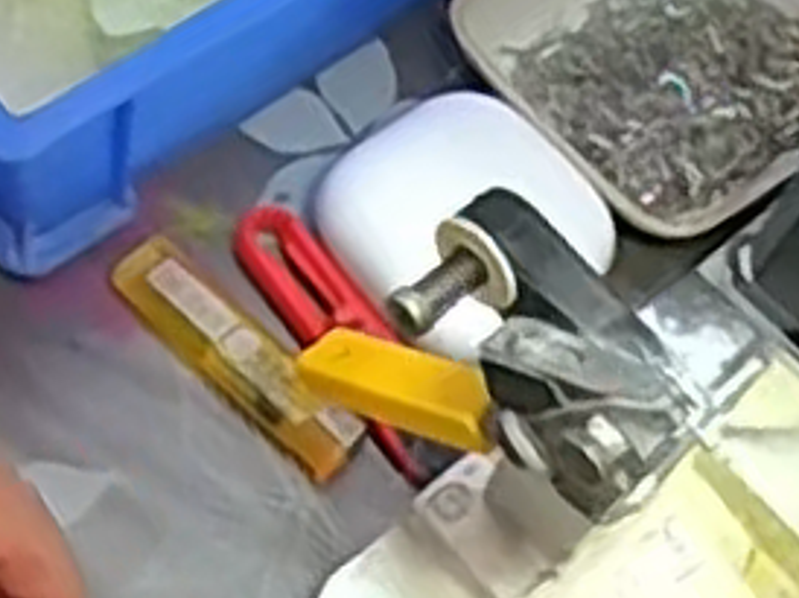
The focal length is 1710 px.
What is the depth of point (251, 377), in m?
0.433
